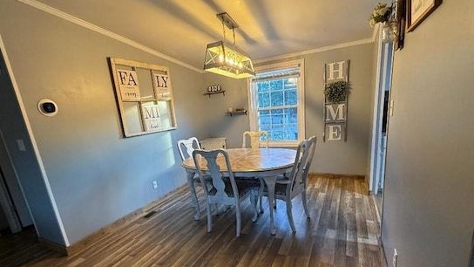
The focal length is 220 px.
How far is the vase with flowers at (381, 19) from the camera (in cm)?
156.3
